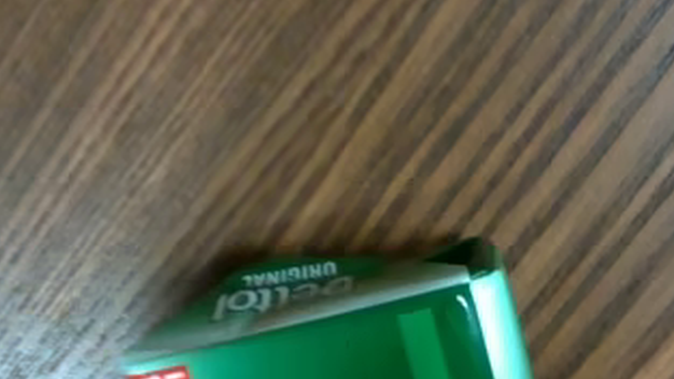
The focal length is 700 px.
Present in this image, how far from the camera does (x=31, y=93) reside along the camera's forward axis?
4.65 inches

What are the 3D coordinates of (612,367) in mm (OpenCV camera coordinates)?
(44, 29, 111)

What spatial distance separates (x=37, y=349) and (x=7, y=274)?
0.015 metres

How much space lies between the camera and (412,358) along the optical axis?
0.088 meters

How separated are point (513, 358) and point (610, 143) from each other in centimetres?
3.8

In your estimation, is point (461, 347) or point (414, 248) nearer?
point (461, 347)

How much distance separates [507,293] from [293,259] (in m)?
0.037

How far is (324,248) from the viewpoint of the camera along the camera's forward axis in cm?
11.5

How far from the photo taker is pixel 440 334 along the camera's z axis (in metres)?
0.088

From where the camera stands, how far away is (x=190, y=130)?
0.115 meters

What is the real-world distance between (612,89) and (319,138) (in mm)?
45

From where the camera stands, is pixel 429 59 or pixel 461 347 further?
pixel 429 59

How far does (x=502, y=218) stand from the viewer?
4.34 inches

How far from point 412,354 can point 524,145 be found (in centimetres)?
3.9

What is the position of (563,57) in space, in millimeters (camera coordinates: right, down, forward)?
(34, -20, 106)

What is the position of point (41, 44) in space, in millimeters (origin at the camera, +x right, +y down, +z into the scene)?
(-49, -24, 116)

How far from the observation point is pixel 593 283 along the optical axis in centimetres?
11.0

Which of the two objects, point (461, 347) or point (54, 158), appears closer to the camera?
point (461, 347)

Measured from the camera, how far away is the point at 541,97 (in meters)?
0.107

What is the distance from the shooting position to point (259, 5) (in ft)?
0.363
